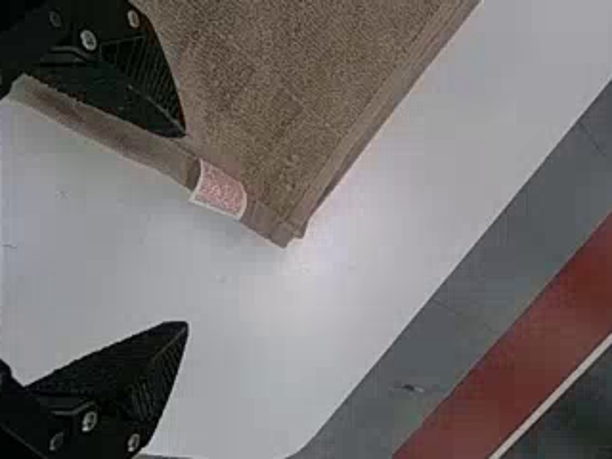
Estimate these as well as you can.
> Let me know the depth of pixel 500,64. Roughly is fine.
251 mm
> Depth of the small pale tag at 220,192 from the viewer? Roughly is fine.
207 mm
> From the camera, how far is pixel 509,398? Roughly is fine.
2152 mm
> In terms of distance from the camera, by what margin does pixel 526,247 exceed pixel 360,23? Roughly is fine.
1368 mm
